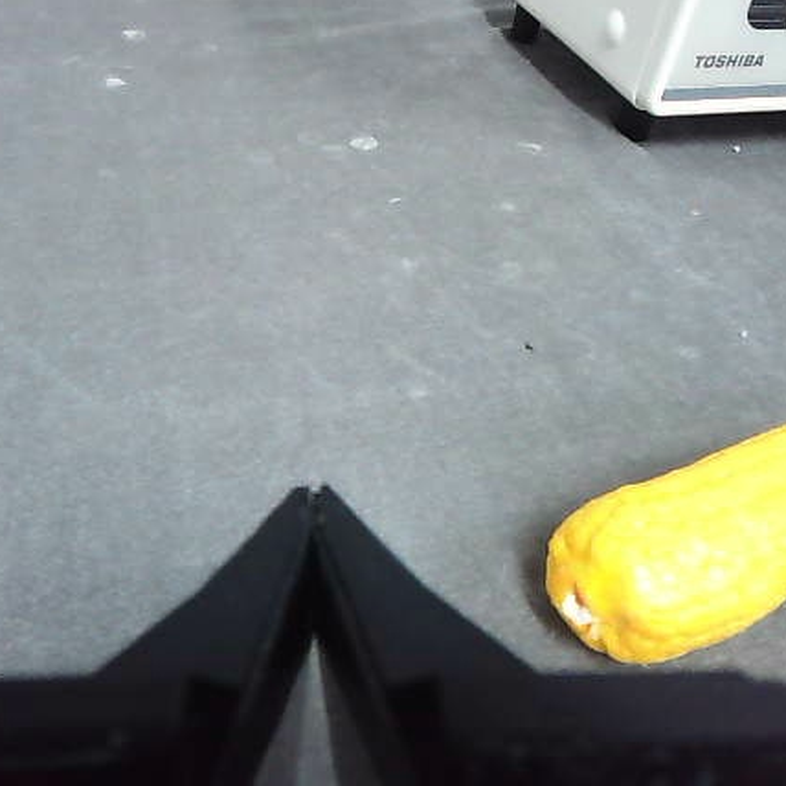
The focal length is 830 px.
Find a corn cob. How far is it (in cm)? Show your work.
Location: (674, 561)
Edges: (698, 462), (758, 618)
Apparent size = √((758 - 698)² + (618 - 462)²) = 167 px
Real size ≈ 4.3 cm
Distance from the camera = focal length · real size / apparent size = 830 · 4.3 / 167 = 21.4 cm
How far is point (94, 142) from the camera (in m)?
0.424
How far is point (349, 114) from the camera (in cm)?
47.1
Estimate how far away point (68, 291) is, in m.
0.331
